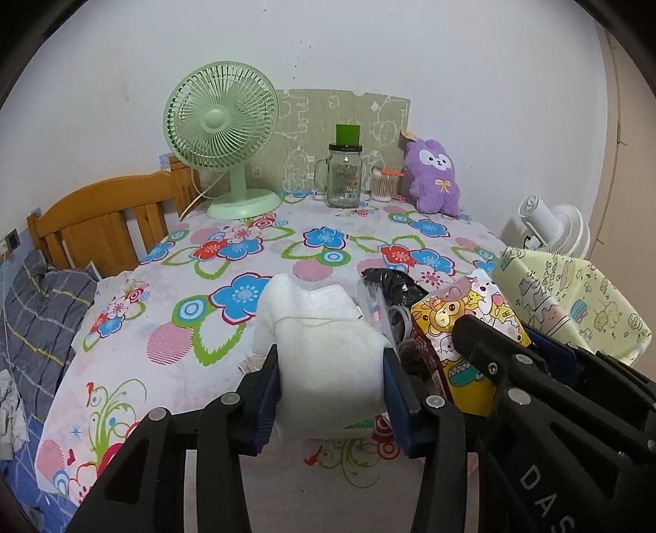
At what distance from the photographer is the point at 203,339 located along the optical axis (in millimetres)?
229

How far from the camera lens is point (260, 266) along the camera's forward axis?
0.340 m

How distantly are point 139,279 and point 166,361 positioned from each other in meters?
0.192

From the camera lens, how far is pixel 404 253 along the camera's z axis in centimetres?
38.1

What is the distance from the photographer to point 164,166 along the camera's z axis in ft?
1.746

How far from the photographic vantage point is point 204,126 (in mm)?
325

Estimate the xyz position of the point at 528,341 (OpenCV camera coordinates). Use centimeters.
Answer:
(9.3, 2.6, 9.0)

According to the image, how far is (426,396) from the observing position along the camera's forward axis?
0.078m

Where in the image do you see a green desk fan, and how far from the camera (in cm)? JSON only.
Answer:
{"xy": [222, 135], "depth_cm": 34.9}

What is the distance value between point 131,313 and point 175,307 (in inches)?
2.78

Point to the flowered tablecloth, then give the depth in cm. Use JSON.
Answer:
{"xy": [213, 287], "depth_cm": 29.8}

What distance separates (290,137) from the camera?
1.833ft

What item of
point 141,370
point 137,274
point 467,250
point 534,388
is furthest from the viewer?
point 467,250

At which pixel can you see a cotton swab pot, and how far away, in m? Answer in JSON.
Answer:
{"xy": [383, 187], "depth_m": 0.579}

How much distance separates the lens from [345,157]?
47.7 centimetres

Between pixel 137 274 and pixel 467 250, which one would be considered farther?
pixel 467 250

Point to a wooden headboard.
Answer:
(99, 222)

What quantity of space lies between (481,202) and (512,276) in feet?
2.223

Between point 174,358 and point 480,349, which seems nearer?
point 480,349

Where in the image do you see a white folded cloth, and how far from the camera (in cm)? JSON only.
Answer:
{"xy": [316, 336], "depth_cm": 11.7}

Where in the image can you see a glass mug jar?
[345,176]

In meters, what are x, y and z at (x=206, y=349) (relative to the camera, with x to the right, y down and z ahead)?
(-0.120, 0.061, 0.219)

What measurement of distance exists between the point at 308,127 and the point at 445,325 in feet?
2.017
